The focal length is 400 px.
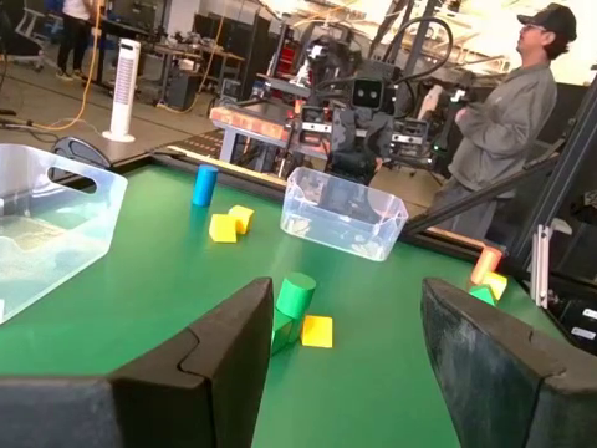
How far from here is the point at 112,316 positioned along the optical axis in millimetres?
353

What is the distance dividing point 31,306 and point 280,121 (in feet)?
5.44

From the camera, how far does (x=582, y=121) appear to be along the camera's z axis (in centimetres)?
64.7

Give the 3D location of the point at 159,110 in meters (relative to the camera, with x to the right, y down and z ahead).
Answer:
(-1.778, -1.465, 5.261)

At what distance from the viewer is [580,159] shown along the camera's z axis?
2.177 feet

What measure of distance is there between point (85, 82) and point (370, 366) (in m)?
5.43

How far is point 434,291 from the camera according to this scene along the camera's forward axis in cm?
9.6

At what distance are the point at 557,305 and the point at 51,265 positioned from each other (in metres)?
0.82

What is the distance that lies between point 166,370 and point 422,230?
769 millimetres

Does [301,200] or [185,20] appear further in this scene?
[185,20]

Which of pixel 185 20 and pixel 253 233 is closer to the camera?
pixel 253 233

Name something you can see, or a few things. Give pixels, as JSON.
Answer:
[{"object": "person", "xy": [511, 113]}]

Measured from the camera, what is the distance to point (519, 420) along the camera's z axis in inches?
2.50

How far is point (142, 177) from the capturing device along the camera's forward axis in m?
0.69

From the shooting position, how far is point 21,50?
4.32 m

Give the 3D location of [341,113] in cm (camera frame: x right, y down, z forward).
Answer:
(6.0, -15.4, 56.3)

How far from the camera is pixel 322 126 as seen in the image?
0.59m

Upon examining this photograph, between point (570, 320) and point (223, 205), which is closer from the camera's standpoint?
point (223, 205)
